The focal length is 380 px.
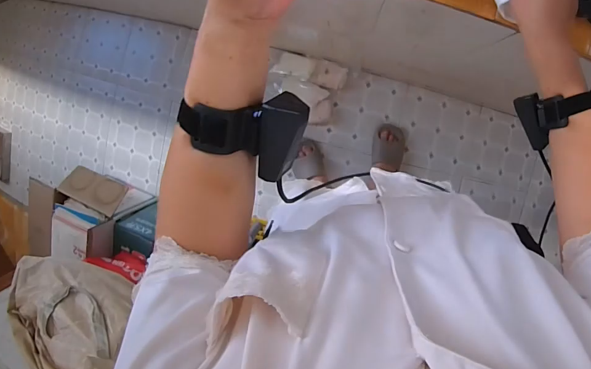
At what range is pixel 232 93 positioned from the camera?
11.00 inches

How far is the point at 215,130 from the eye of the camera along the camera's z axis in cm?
27.8

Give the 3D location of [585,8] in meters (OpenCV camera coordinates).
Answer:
(0.413, -0.253, 0.385)

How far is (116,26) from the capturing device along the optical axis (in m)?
1.466

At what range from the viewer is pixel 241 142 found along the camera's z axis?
301 mm

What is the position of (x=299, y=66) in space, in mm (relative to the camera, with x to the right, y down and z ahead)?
(5, -411, 1287)

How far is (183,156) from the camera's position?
0.983 feet

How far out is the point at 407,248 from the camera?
28.6 centimetres

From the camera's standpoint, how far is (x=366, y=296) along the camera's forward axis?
23.4cm

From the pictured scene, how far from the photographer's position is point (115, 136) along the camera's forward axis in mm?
1559

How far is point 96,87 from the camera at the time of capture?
151.4 centimetres
